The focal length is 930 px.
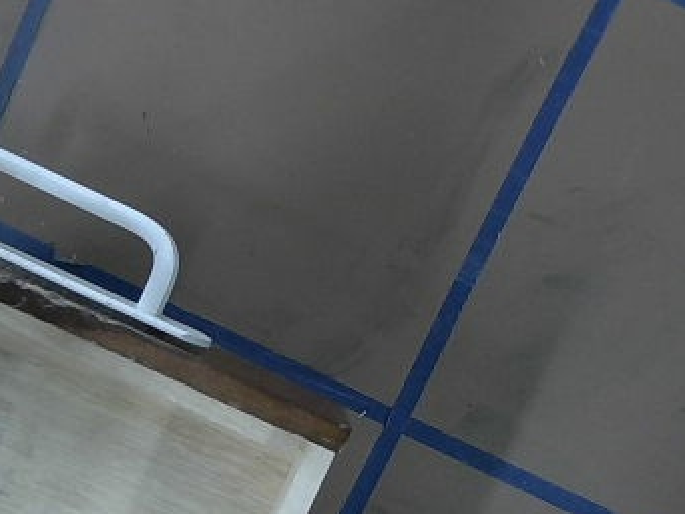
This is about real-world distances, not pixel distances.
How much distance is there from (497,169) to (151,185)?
165mm

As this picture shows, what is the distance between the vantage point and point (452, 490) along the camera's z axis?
454 mm

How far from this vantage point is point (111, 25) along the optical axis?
449mm

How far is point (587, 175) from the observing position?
1.456 ft

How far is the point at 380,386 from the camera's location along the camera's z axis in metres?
0.452

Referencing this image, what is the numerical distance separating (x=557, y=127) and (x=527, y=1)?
5.9 centimetres

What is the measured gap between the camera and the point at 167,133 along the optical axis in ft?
1.478

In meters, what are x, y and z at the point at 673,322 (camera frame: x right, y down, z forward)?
(0.157, 0.031, 0.446)

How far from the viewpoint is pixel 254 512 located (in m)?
0.348

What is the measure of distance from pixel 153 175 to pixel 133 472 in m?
0.160

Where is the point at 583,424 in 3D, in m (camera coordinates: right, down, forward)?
(0.117, 0.081, 0.450)

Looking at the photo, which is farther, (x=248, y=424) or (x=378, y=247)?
(x=378, y=247)

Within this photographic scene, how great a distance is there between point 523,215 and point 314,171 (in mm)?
101

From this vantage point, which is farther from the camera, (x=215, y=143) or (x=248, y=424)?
(x=215, y=143)

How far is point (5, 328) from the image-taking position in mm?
349

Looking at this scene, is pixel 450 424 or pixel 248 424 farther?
pixel 450 424

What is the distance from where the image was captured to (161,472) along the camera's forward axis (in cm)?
34.7

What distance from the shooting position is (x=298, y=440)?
29.1 centimetres

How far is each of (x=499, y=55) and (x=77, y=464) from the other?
0.262 metres

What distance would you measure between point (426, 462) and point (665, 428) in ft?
0.381

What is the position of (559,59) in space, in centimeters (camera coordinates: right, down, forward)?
(10.0, -9.0, 44.2)
